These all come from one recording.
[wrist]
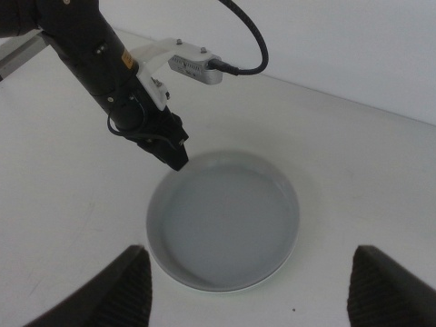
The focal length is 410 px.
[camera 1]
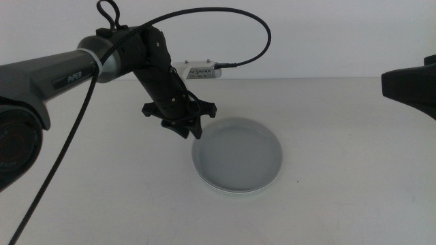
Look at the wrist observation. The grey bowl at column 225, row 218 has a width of 0.188m.
